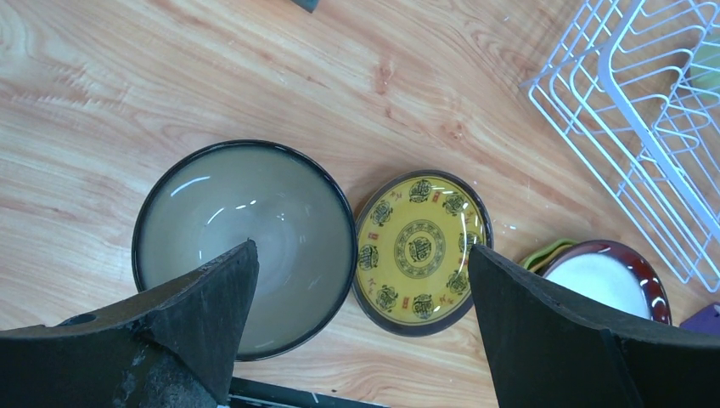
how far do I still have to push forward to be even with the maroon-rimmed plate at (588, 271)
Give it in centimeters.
About 10.9 centimeters.

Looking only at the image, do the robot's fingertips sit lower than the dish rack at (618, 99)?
Yes.

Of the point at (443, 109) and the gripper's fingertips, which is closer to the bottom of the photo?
The gripper's fingertips are closer to the bottom edge than the point at (443, 109).

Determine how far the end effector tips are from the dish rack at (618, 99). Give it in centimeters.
Something like 26.9 centimeters.

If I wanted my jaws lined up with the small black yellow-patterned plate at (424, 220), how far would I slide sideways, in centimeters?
Roughly 5.4 centimeters to the right.

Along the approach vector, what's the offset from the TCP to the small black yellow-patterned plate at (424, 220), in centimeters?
12.4 centimeters along the approach axis.

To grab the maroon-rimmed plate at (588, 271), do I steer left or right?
Going by the photo, right.

